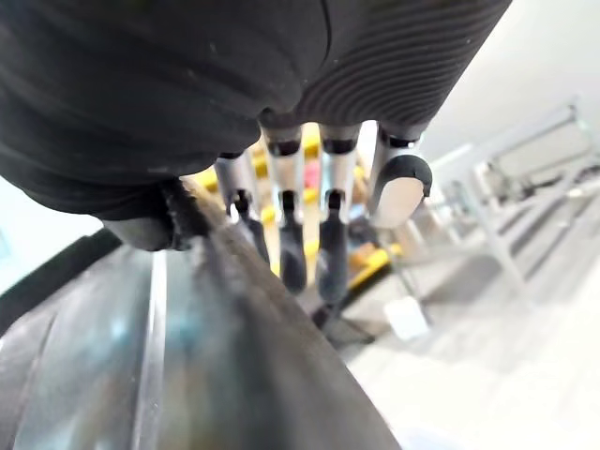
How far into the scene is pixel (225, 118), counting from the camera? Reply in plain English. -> It's roughly 0.070 metres from the lens.
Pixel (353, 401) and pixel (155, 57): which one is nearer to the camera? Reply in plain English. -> Pixel (155, 57) sits closer.
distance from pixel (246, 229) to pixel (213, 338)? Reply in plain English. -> Roughly 0.061 metres in a straight line.
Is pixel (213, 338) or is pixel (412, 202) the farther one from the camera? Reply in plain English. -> My answer is pixel (412, 202).
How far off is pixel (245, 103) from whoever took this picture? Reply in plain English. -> Its depth is about 0.069 metres.
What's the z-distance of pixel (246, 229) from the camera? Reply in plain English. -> Roughly 0.133 metres.
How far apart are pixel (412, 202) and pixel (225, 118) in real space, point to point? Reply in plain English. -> 0.108 metres or so.
